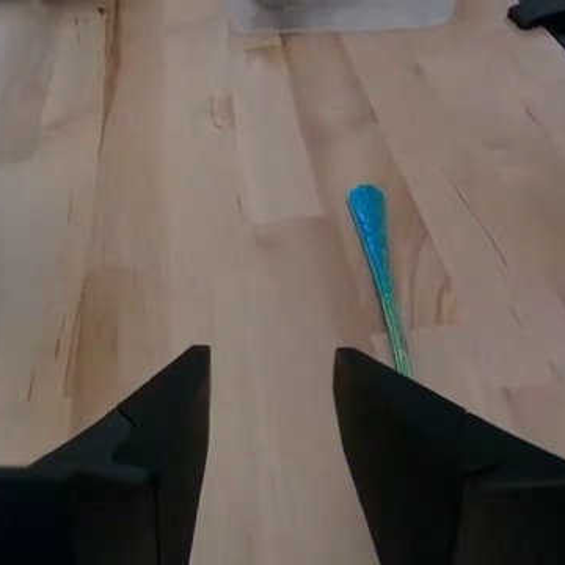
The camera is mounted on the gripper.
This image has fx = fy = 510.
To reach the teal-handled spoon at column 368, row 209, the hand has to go right.
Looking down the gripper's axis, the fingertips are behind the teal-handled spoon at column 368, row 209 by 18.3 centimetres.
